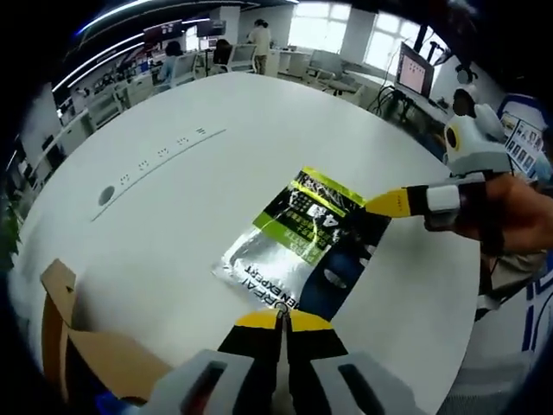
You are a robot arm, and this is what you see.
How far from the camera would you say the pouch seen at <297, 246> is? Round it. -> It's 18cm away.
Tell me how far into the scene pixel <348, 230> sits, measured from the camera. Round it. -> The camera is 19cm from pixel <348, 230>.
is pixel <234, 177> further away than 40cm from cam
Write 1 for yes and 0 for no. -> 0
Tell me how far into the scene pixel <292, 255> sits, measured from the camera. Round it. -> I'd say 17cm.
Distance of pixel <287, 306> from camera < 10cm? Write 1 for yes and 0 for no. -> 0
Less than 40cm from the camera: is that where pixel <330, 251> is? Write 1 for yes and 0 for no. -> 1
